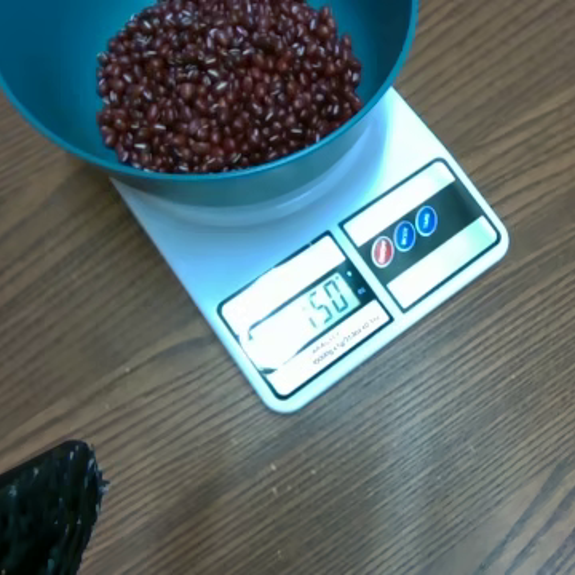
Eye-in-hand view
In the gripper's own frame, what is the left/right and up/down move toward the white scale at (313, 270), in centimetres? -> Left by 1.9 cm and down by 3.2 cm.
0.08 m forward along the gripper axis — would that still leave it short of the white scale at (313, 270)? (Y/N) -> Y.
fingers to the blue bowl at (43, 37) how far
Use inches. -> 9.0 in.
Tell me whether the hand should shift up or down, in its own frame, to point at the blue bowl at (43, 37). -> Up.
